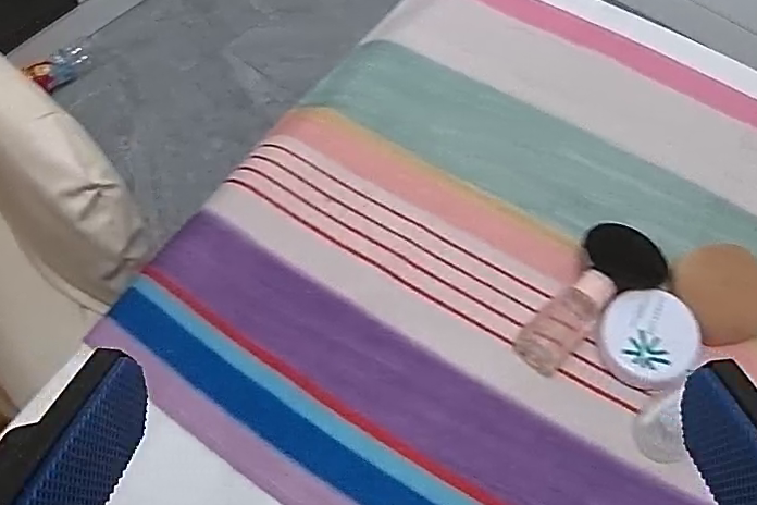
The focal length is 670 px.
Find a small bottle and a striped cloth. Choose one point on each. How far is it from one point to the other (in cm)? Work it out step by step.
Small bottle: pixel (567, 317), depth ≈ 34.7 cm
Striped cloth: pixel (331, 321), depth ≈ 35.9 cm
Offset across the image ≈ 12.7 cm
Depth offset = 35.9 - 34.7 = 1.2 cm
Straight-line distance = √(offset across the image² + depth offset²) = √(12.7² + 1.2²) = 12.8 cm
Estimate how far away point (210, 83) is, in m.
1.144
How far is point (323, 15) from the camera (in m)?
1.260
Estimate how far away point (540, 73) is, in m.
0.487
